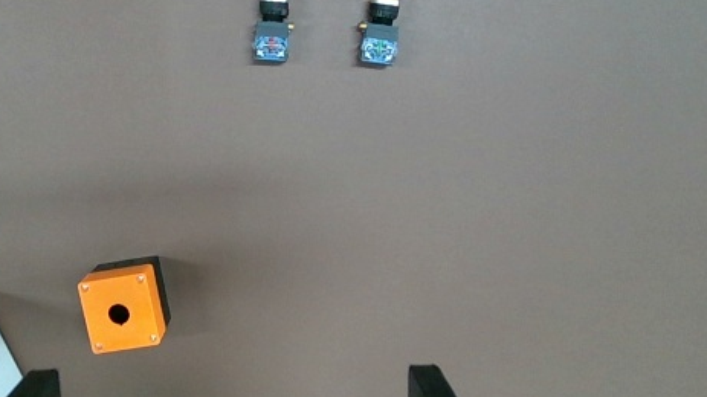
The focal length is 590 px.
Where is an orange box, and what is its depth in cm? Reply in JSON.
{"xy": [122, 293], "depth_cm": 59.6}
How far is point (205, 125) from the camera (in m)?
0.633
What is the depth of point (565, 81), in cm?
61.6
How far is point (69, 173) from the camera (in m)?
0.643
